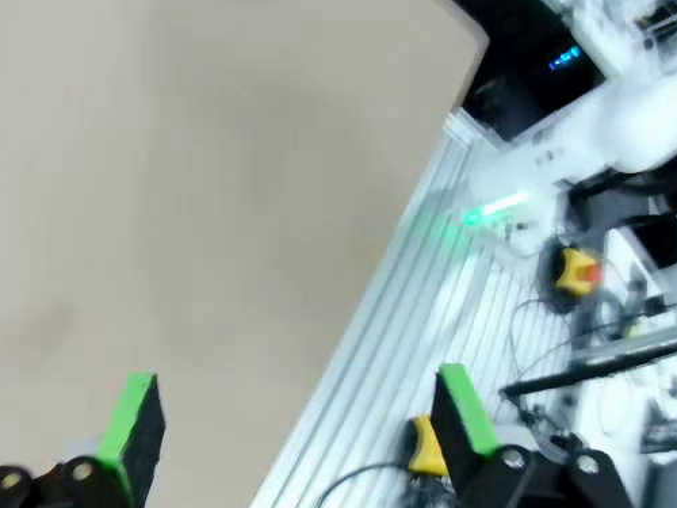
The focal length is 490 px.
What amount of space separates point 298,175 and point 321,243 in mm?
83

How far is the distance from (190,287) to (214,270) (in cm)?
3.2

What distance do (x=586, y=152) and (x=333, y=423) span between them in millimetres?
580

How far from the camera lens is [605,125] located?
0.667 metres

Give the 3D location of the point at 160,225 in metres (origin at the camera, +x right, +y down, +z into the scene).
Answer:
(-0.172, -0.027, 0.453)

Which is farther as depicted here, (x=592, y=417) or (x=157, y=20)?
(x=592, y=417)

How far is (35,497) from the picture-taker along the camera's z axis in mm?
82

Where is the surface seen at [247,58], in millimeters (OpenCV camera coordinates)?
(-110, -241, 567)

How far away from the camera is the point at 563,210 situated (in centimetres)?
106.1

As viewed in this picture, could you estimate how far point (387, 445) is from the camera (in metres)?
0.665

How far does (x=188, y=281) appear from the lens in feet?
1.485

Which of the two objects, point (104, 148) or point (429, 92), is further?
point (429, 92)

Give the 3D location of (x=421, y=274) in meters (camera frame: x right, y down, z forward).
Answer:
(0.136, 0.033, 0.791)

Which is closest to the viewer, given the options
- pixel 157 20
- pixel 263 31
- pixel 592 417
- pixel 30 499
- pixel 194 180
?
pixel 30 499

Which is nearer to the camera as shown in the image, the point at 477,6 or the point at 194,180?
the point at 194,180

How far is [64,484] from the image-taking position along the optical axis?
85mm

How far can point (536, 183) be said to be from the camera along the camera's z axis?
2.667 ft

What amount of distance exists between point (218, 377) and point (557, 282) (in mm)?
781

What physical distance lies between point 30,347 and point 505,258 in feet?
2.631

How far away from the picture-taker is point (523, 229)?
0.898m

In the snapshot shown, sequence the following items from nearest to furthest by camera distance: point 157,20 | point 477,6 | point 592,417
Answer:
point 157,20
point 592,417
point 477,6

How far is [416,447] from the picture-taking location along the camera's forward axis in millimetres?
664

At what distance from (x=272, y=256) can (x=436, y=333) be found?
0.370 m
